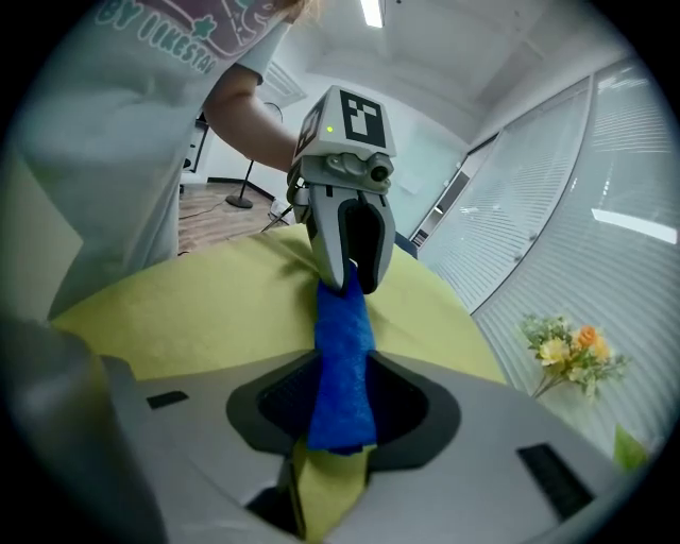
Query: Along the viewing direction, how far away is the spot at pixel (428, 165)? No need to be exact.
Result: 74 inches
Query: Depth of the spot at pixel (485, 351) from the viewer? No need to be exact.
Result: 12 inches
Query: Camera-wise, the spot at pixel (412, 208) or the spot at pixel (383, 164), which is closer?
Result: The spot at pixel (383, 164)
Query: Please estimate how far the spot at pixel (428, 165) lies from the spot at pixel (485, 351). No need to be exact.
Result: 97 inches
